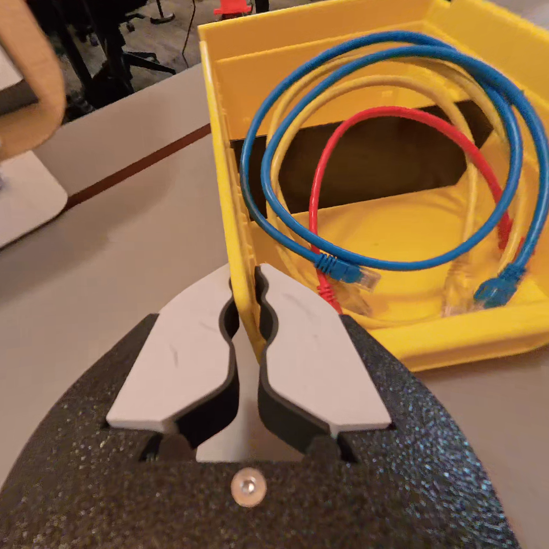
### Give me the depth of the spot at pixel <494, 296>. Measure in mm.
176

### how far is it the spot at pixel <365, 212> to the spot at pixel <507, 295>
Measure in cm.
11.7

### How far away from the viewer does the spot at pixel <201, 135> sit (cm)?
35.0

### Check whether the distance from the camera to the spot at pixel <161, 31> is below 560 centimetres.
Yes

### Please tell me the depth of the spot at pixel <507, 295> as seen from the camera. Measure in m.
0.176

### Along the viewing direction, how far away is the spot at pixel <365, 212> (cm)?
25.6

